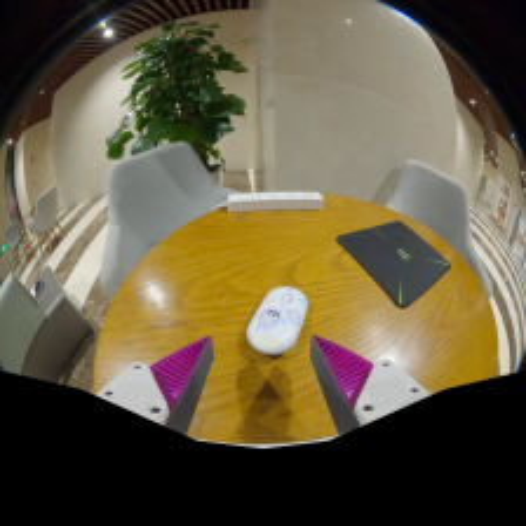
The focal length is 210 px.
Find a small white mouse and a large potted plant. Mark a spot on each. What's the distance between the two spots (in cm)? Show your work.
Small white mouse: pixel (275, 325), depth ≈ 23.4 cm
Large potted plant: pixel (160, 104), depth ≈ 86.7 cm
Gap across the image ≈ 126.0 cm
Depth gap = 86.7 - 23.4 = 63.3 cm
Total distance = √(gap across the image² + depth gap²) = √(126.0² + 63.3²) = 141.0 cm
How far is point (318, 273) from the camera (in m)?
0.330
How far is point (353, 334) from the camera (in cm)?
24.3
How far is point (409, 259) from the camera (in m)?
0.347
